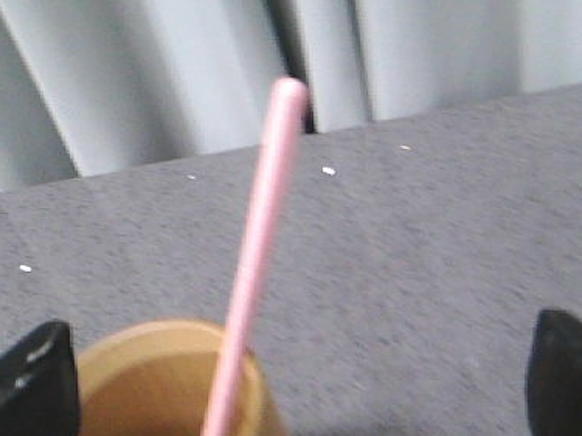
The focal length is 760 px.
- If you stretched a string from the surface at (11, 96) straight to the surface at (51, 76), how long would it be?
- 6.7 cm
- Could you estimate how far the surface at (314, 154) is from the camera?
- 56.3 cm
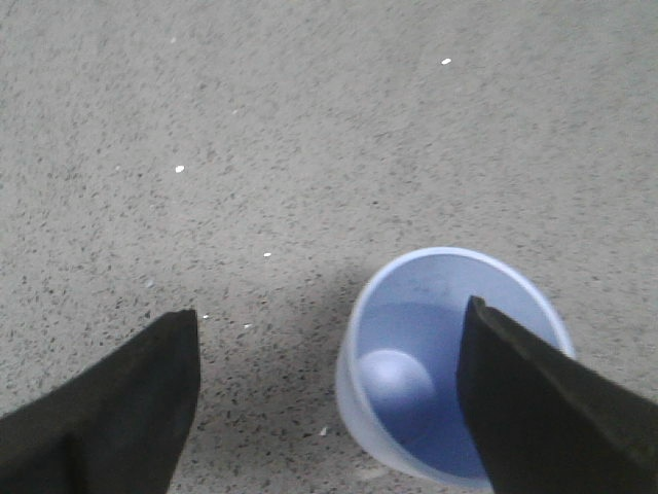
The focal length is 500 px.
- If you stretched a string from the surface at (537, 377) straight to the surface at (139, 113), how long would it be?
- 29.8 cm
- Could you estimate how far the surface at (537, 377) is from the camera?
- 8.3 cm
